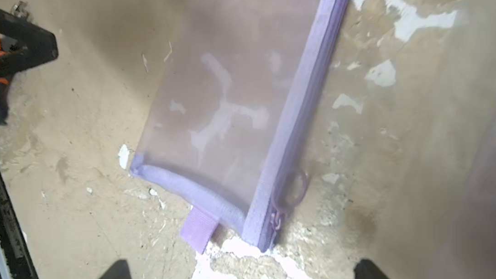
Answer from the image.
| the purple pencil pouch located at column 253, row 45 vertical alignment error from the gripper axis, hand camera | Up: 3 cm. |
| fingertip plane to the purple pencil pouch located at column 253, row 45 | 14 cm. |
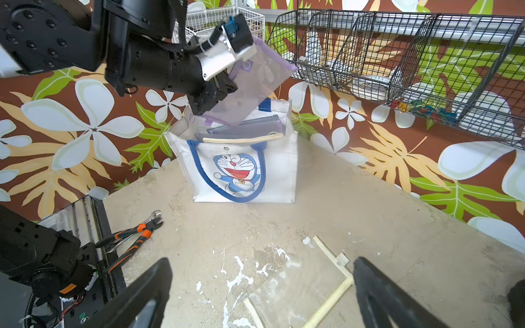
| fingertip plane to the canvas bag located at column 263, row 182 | 31 cm. |
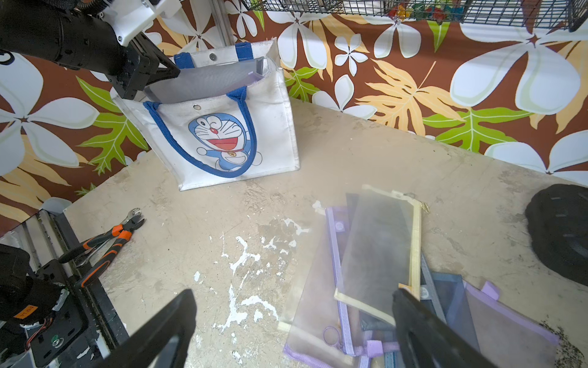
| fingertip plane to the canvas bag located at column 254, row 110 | 35 cm. |
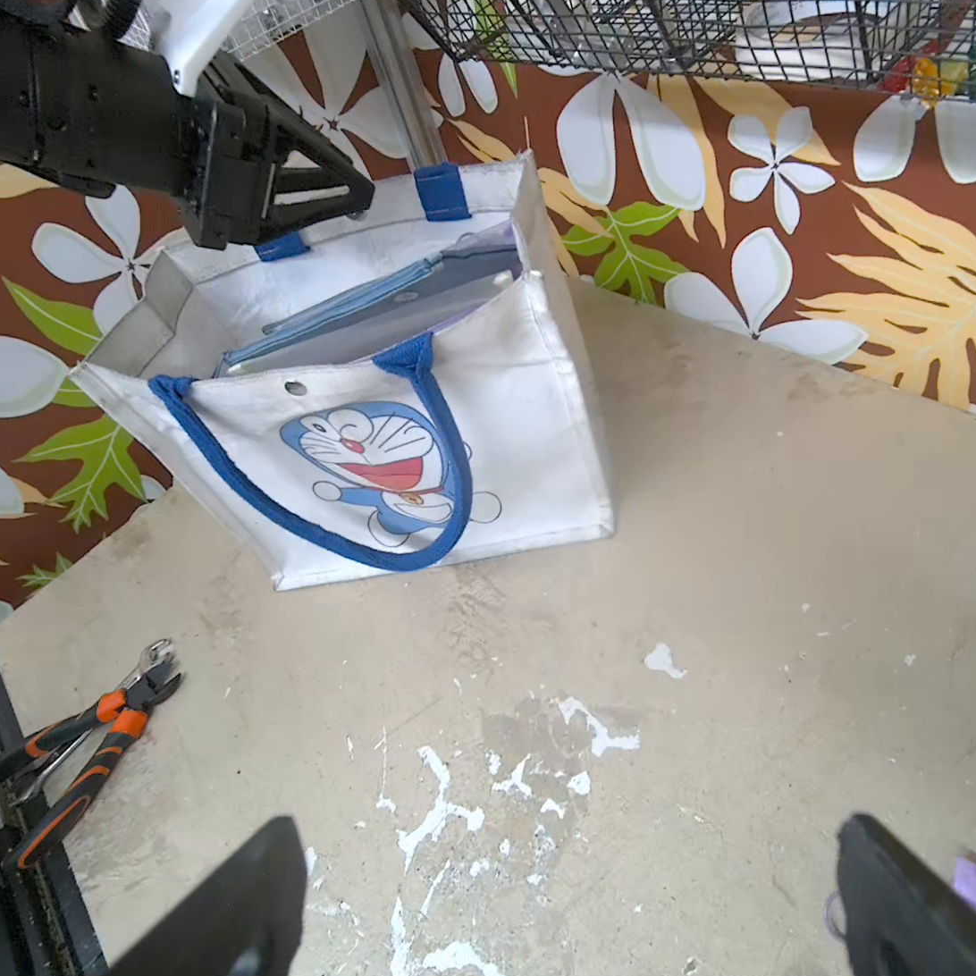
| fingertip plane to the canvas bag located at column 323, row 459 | 35 cm. |
